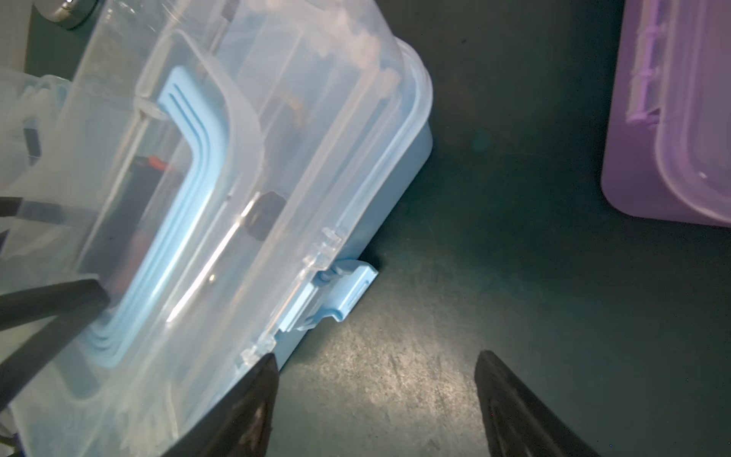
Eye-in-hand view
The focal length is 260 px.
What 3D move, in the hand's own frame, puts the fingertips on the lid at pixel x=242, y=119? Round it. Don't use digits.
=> Five centimetres to the left / eight centimetres up / five centimetres forward.
